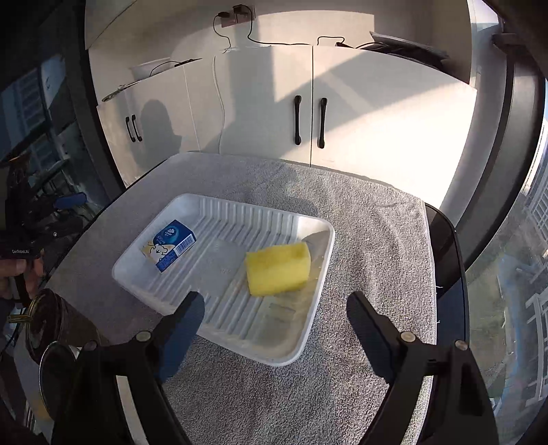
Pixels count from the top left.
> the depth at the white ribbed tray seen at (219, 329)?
Along the camera's viewing axis, the white ribbed tray seen at (219, 329) is 21.3 centimetres out.
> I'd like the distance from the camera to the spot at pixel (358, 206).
Seen from the camera, the spot at pixel (358, 206) lies at a depth of 34.9 centimetres.
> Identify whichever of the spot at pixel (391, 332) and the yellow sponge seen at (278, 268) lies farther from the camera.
Between the spot at pixel (391, 332) and the yellow sponge seen at (278, 268), the one lying at greater depth is the yellow sponge seen at (278, 268).
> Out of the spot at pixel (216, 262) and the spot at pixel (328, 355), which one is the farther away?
Seen from the camera, of the spot at pixel (216, 262) and the spot at pixel (328, 355) the further one is the spot at pixel (216, 262).
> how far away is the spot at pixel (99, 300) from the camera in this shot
The image puts the spot at pixel (99, 300) at a depth of 23.3 centimetres.
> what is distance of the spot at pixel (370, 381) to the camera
The spot at pixel (370, 381) is at a depth of 16.2 centimetres.
